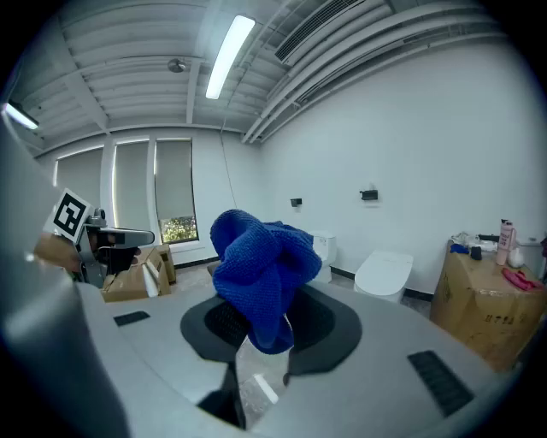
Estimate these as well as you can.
Checking: how far is the surface at (373, 247) from my camera right now? A rough figure will do. Reply in plain English.
Answer:
Maybe 1.2m.
Tell me the distance from the viewpoint to the surface at (168, 182). A rough figure will do. Reply in plain English.
Answer:
Around 2.1m.
Compute the depth of the surface at (249, 150) in camera coordinates. A rough figure will do. Reply in plain English.
Answer:
Around 2.8m.
Answer this for the image: the surface at (199, 174) closer to the camera than the surface at (357, 165)? Answer yes or no.
Answer:
No.
Is the surface at (289, 191) less than 1m away from where the picture was taken? Answer yes or no.
Answer:
No.
Guess how far the surface at (363, 199) is from the lens. A rough figure will do. Reply in plain English.
Answer:
1.2m from the camera.
Between the surface at (373, 247) and the surface at (289, 191), what's the distance? A rough figure will do. Reply in plain English.
Answer:
roughly 1.6m
